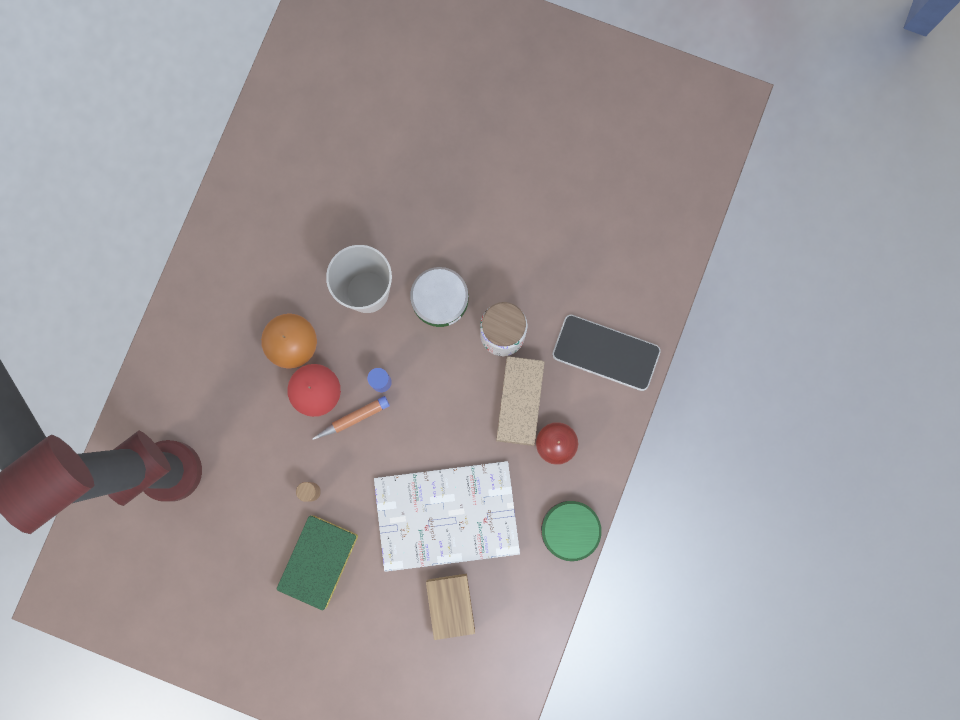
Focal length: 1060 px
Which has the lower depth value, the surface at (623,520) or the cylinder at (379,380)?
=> the cylinder at (379,380)
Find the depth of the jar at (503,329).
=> 1.47 metres
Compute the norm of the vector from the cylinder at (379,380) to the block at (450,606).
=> 0.33 metres
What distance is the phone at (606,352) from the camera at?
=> 1.57 metres
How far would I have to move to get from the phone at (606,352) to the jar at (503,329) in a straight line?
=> 0.18 metres
